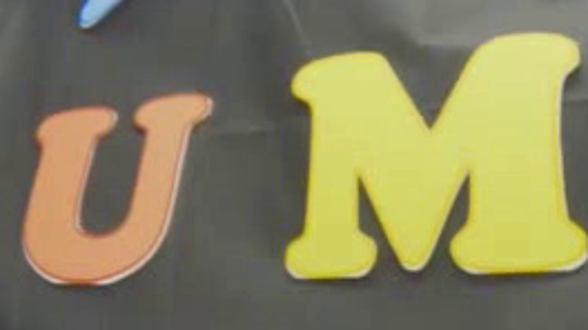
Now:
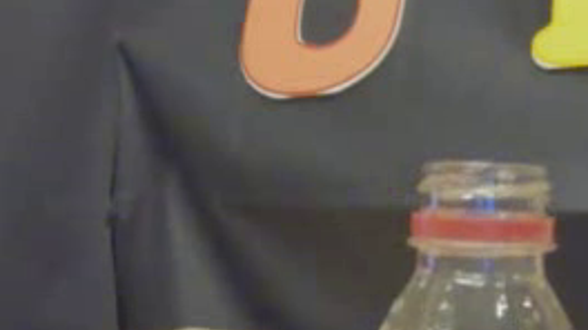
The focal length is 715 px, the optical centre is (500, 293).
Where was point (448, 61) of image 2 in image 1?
[212, 261]
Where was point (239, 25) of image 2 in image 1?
[24, 202]
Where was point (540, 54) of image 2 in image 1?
[292, 264]
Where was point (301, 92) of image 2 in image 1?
[77, 279]
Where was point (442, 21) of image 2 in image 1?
[208, 221]
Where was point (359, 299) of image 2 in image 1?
out of view
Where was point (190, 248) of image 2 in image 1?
out of view
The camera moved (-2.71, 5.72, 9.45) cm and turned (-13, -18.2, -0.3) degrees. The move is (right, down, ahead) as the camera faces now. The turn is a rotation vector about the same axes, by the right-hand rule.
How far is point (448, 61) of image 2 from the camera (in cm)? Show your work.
Same point in image 1: (212, 261)
Lens distortion: too large to triangulate
Estimated depth ≈ 78.3 cm
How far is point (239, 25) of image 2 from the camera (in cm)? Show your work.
Same point in image 1: (24, 202)
Lens distortion: too large to triangulate
Estimated depth ≈ 97.5 cm
